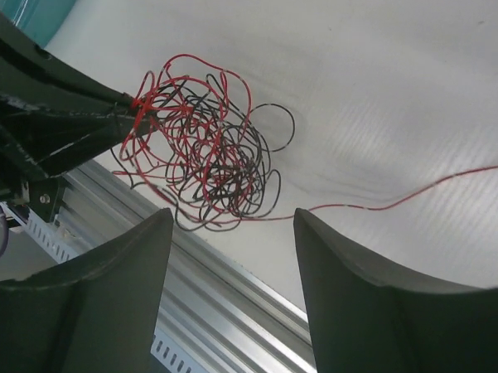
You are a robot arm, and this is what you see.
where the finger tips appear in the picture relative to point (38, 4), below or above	Below.
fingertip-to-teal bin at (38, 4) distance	333 millimetres.
